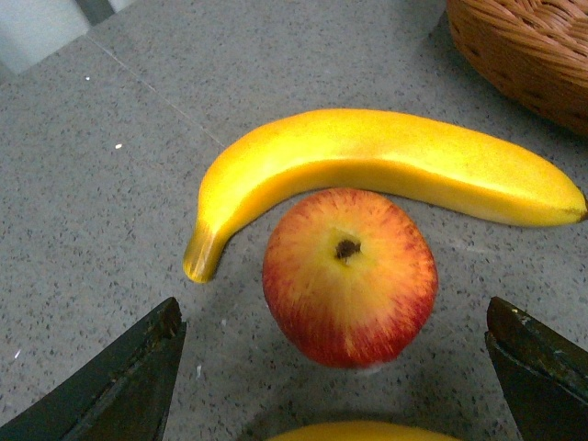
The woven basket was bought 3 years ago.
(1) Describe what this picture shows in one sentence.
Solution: A gripper's two dark fingers point at a red and yellow apple beside a curved banana on a grey speckled surface, with part of a woven basket at the top right and another yellow item at the bottom edge.
(2) how much further forward from fingertips to the apple at [349, 277]
A rough figure will do.
Solution: The apple at [349, 277] is 0.02 m ahead.
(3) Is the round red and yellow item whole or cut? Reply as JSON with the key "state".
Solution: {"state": "whole"}
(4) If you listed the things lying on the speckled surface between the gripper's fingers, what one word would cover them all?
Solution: Fruit
(5) What's the hand-relative offset to the banana at [367, 161]? A rough figure will do.
Solution: 0.03 m to the right, 0.01 m up and 0.09 m forward in the gripper frame.
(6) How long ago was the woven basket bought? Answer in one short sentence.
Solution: It was bought 3 years ago.
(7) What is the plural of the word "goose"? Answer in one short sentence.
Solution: The plural of "goose" is "geese".
(8) What's the left-right separation from the fingertips to the apple at [349, 277]? A rough figure will do.
Solution: Around 0.01 m to the right.
